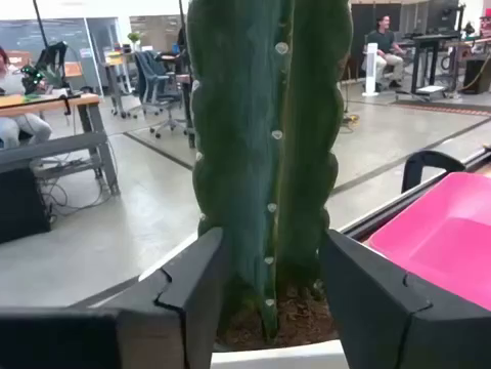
Q1. my fingertips and the tall green cactus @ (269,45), less than 35 mm apart?
A: No B: Yes
A1. A

